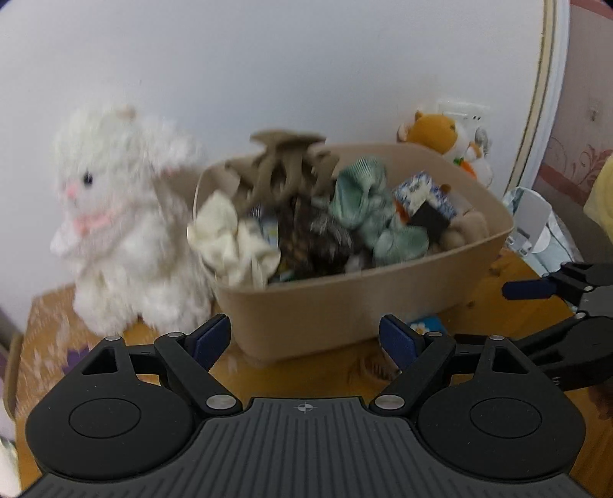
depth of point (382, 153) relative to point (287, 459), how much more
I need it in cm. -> 32.7 centimetres
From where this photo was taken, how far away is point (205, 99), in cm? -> 28.5 centimetres
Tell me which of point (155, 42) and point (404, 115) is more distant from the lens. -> point (404, 115)
